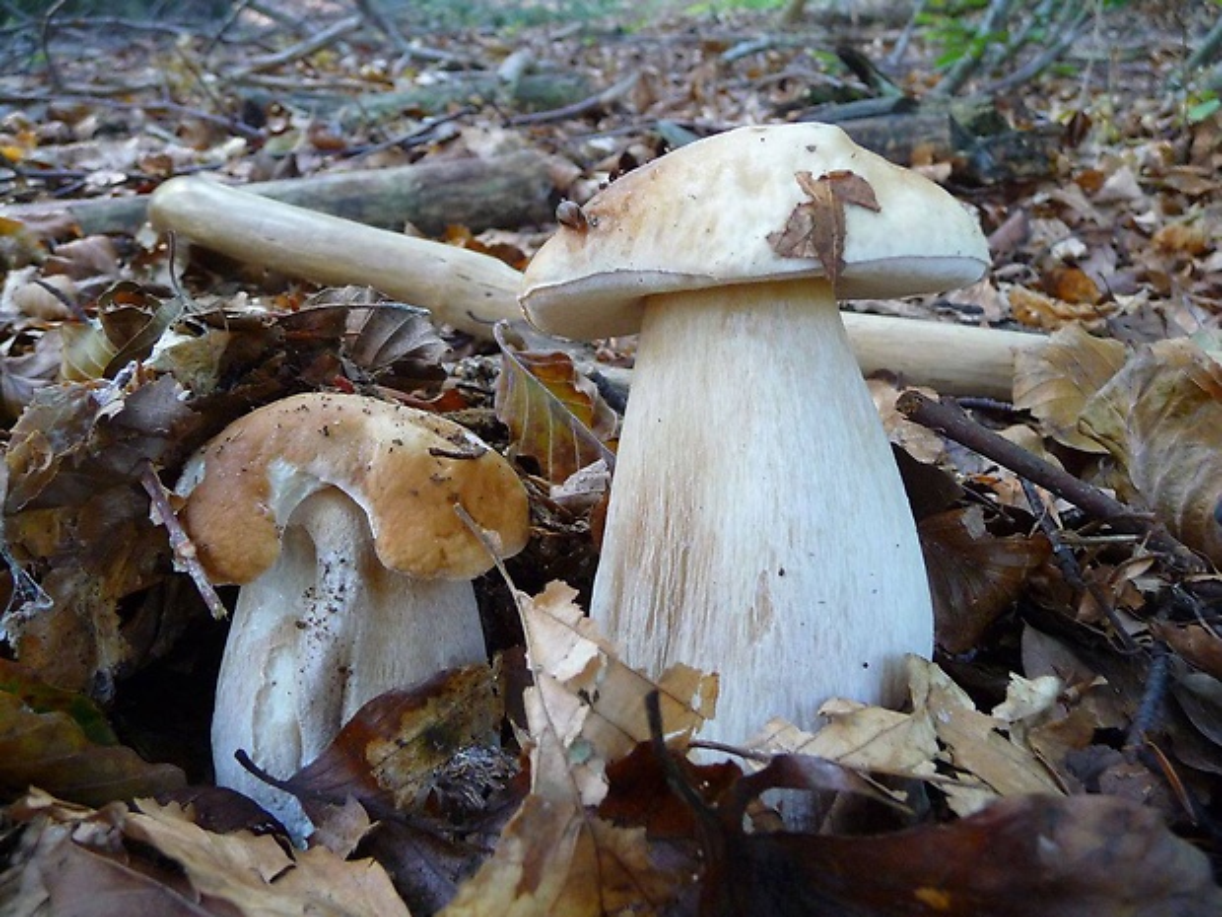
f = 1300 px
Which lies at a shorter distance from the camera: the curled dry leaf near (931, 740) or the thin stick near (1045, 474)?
curled dry leaf
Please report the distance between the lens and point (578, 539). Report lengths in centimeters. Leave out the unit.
39
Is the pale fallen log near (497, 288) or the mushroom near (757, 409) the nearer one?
mushroom
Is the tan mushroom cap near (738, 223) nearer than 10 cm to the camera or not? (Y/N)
N
